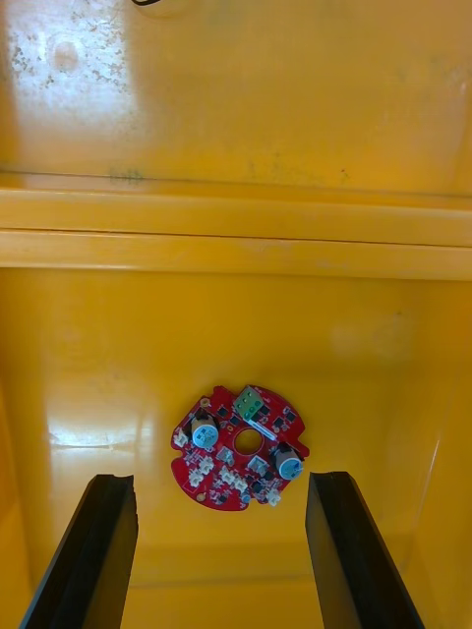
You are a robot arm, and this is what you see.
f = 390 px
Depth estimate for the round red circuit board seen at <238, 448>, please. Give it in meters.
That's 0.259 m.
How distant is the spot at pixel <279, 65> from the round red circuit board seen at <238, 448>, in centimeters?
My estimate is 22.8 cm.
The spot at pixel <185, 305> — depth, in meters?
Roughly 0.231 m.
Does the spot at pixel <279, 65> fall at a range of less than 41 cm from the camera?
Yes.
